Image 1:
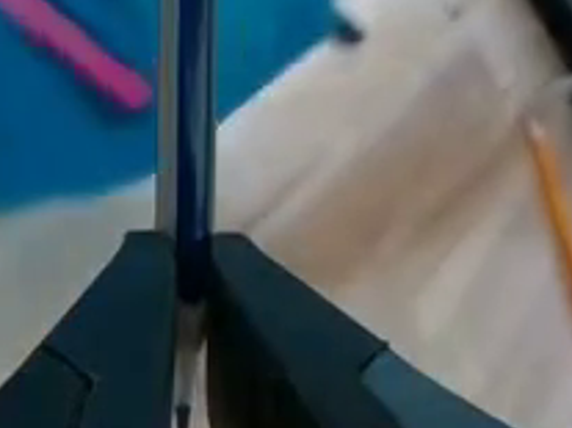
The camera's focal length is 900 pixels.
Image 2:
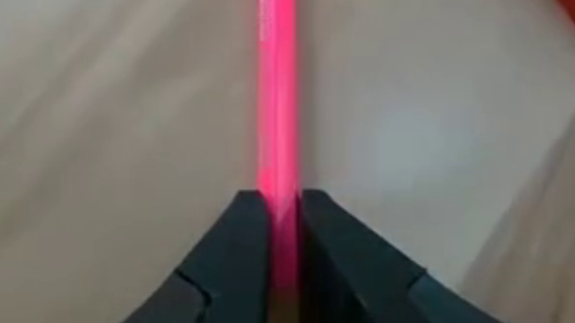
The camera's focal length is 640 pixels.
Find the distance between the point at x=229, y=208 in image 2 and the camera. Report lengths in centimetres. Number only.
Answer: 9.7
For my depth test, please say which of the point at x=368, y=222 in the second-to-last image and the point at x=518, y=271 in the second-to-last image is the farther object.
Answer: point at x=518, y=271 in the second-to-last image
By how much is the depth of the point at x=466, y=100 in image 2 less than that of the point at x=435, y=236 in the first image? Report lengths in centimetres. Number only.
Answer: 29.9
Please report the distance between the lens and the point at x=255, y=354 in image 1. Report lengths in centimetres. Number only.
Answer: 7.6
